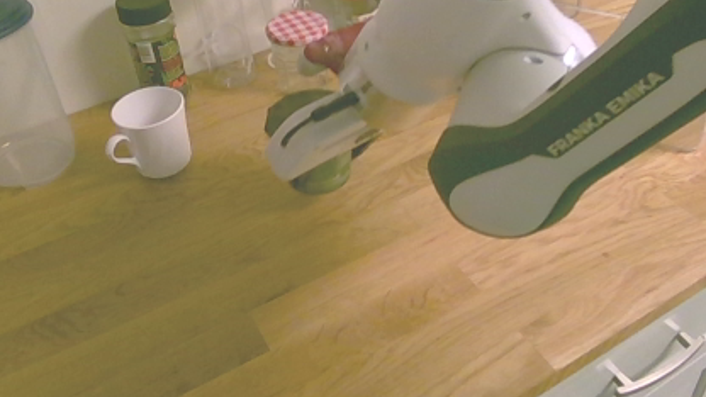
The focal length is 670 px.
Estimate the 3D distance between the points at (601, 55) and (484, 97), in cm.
11.0
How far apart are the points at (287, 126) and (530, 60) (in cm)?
20.6
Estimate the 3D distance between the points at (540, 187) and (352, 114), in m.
0.195
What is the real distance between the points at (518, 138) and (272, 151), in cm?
25.4
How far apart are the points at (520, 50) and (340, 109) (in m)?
0.153
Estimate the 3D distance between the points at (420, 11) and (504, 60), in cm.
7.1
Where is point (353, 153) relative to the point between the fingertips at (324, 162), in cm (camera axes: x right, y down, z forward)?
3.2, -0.9, 0.9
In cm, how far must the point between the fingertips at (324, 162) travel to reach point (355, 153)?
3.5
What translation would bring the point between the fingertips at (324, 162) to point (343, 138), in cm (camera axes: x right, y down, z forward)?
2.1, -2.9, -14.1
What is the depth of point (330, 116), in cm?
55.0
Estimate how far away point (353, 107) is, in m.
0.565
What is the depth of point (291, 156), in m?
0.566
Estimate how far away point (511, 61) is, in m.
0.465
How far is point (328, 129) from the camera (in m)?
0.546
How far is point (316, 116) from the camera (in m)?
0.529
